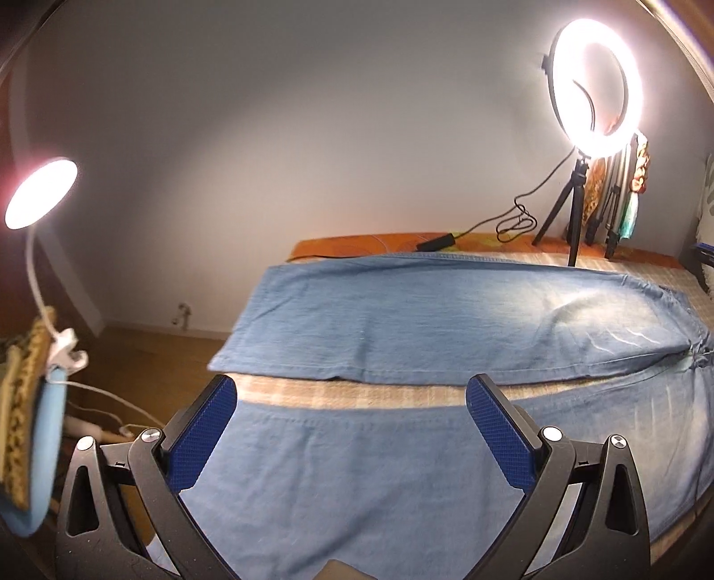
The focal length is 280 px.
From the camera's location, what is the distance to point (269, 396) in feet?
0.884

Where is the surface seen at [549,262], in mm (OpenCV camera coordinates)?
(358, -61, 398)

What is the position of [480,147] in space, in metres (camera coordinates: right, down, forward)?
(0.229, -0.262, 0.395)

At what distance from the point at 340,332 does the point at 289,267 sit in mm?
185

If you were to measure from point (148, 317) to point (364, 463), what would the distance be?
1.017m

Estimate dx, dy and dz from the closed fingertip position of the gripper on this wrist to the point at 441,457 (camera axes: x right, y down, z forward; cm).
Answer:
(7.7, 10.3, 6.4)

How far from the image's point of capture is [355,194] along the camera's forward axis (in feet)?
1.614

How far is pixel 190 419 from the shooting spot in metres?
0.070

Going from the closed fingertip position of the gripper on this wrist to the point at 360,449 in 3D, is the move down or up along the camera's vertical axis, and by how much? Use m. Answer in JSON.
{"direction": "down", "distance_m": 0.100}

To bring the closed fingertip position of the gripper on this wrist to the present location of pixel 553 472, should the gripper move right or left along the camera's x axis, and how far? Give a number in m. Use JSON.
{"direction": "right", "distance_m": 0.052}

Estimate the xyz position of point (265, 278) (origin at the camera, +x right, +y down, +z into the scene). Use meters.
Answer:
(-0.145, -0.029, 0.449)

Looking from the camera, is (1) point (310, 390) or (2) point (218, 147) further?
(2) point (218, 147)

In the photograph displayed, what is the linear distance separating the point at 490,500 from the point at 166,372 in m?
0.928

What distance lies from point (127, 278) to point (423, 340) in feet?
3.209

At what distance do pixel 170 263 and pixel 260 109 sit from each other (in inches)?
20.06

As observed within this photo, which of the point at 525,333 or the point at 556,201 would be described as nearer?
the point at 525,333

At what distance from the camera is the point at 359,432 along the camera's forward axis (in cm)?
22.6

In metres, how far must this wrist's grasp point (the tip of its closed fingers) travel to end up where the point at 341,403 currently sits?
0.142

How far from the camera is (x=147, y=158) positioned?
0.466 metres

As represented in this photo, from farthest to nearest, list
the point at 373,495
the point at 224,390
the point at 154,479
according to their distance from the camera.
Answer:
the point at 373,495
the point at 224,390
the point at 154,479

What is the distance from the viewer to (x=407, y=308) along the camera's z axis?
350mm

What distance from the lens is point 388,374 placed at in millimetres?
274

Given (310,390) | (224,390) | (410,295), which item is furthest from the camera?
(410,295)

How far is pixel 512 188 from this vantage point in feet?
1.396

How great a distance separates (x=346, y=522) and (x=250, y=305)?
13.03 inches

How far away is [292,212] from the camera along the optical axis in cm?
53.2
